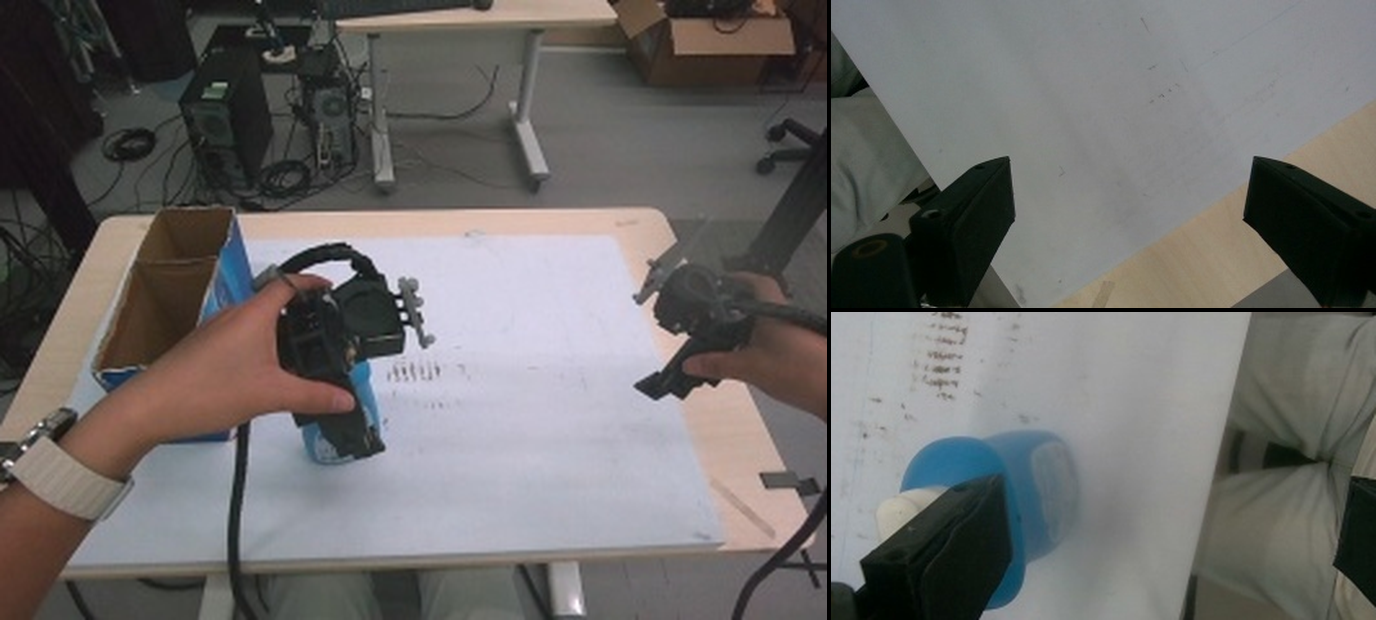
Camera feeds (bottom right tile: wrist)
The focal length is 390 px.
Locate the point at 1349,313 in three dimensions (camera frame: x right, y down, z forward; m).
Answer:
(0.614, -0.383, 0.924)

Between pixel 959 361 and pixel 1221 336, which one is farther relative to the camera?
pixel 959 361

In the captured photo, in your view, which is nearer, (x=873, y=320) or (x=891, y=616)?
(x=891, y=616)

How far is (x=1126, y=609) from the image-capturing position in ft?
1.11

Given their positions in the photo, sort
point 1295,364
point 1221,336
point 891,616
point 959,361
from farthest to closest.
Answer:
point 1295,364 → point 959,361 → point 1221,336 → point 891,616

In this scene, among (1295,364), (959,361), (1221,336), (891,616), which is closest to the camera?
(891,616)

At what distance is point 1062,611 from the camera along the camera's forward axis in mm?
345

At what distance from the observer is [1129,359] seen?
1.052ft

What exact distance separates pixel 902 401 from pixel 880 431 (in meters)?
0.03

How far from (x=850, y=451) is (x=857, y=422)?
0.03 meters

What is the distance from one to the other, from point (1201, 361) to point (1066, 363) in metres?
0.11

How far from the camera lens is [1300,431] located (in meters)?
0.45

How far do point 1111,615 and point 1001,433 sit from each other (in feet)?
0.60

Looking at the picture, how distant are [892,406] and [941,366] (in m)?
0.05

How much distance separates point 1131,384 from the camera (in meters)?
0.32

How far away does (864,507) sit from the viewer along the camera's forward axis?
354 mm

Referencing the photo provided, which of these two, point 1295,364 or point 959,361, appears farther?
point 1295,364

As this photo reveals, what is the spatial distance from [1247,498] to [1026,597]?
11.03 inches

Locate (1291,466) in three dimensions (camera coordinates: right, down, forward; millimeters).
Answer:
(250, 0, 500)

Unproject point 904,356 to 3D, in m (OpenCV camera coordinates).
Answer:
(-0.165, -0.092, 0.339)

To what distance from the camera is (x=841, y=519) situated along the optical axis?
1.171ft

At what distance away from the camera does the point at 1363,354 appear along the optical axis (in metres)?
0.40

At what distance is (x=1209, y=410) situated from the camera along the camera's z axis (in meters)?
0.32
